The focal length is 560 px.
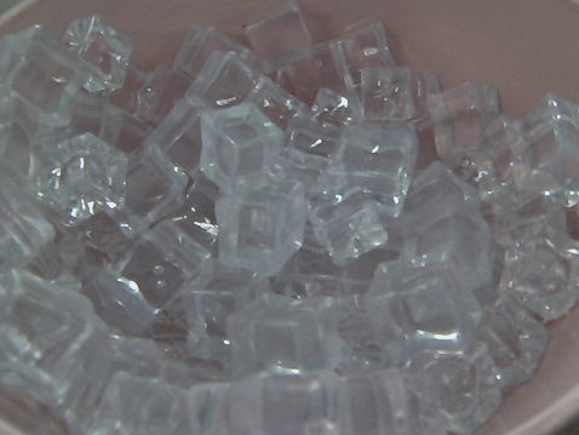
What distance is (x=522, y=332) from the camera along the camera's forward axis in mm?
152

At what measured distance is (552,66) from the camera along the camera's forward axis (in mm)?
179

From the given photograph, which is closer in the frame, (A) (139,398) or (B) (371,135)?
(A) (139,398)

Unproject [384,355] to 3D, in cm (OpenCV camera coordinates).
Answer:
(2.6, 3.8, 15.6)

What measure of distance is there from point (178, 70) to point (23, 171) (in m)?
0.079

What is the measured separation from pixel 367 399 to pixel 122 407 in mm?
50

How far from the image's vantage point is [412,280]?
15.6 cm

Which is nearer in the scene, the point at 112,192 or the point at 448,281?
the point at 448,281

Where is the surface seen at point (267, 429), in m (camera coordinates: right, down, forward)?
(-0.004, 0.041, 0.112)

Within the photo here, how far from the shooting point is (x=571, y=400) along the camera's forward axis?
10.0 cm

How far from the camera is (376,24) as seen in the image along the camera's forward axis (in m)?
0.213

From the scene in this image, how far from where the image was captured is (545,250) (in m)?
0.158

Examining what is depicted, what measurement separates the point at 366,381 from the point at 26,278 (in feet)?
0.269

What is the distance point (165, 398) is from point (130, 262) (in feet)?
0.231

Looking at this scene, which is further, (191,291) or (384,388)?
(191,291)

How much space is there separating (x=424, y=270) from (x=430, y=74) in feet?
0.293

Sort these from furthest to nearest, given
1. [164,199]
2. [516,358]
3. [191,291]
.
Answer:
1. [164,199]
2. [191,291]
3. [516,358]

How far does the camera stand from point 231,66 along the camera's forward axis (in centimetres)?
21.4

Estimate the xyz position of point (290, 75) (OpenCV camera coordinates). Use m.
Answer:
(0.000, -0.057, 0.224)

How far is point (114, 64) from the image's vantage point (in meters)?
0.205

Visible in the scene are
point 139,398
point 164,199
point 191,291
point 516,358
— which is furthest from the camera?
point 164,199

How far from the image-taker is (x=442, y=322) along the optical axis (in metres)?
0.151

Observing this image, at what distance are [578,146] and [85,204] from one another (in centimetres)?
14.7
